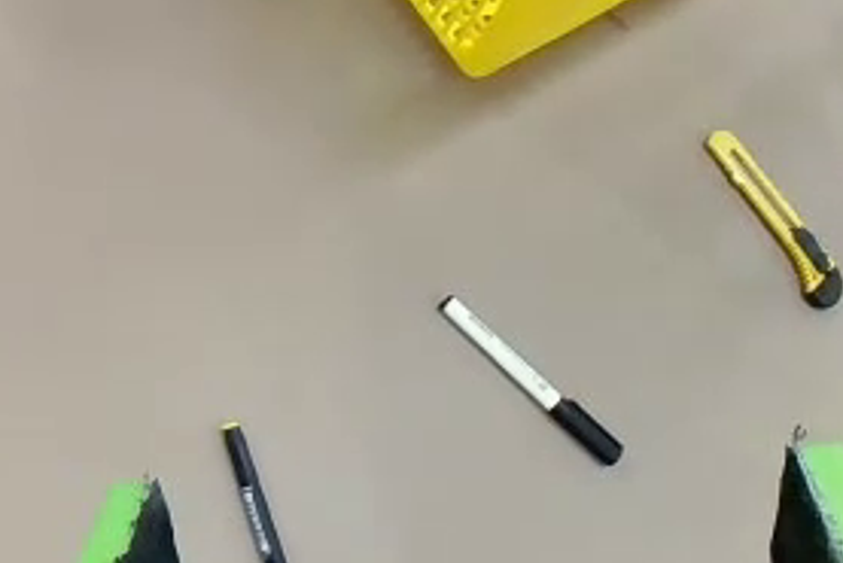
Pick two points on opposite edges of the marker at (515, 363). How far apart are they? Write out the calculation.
Real span ≈ 13.7 cm
Edge pixels: (446, 298), (616, 459)
Span in the image = √((616 − 446)² + (459 − 298)²) = 234 px
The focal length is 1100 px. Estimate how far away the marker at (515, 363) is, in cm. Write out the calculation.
Distance from the camera = focal length × real span / span in the image = 1100 × 13.7 / 234 = 64.4 cm
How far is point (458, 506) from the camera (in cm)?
57.4
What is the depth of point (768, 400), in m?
0.672
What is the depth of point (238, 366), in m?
0.569
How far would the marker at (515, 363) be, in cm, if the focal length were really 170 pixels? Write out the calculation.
Distance from the camera = focal length × real span / span in the image = 170 × 13.7 / 234 = 10.0 cm
